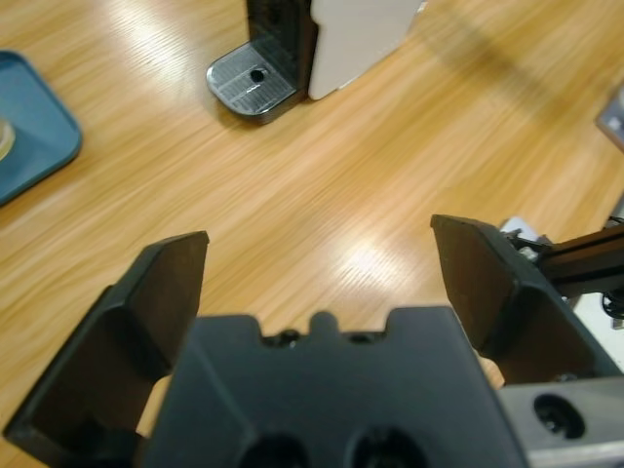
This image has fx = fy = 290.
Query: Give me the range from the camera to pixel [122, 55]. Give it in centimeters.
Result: About 33.2 centimeters
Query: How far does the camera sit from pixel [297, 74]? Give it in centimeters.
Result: About 31.4 centimeters
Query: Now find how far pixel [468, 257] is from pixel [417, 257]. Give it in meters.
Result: About 0.244 meters
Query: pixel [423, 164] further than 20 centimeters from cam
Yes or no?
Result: Yes
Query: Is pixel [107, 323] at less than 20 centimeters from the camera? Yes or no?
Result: Yes
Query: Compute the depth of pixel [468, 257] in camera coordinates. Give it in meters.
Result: About 0.097 meters
